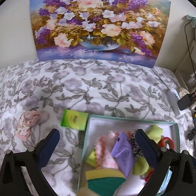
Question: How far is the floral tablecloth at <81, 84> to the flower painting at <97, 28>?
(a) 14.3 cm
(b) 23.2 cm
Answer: b

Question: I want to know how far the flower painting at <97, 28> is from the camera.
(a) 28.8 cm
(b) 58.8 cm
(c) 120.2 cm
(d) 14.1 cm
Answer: a

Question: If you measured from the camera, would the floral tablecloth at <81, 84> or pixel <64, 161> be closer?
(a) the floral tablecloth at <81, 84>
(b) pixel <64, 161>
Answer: b

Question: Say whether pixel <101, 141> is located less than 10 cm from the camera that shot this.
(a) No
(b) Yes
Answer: a

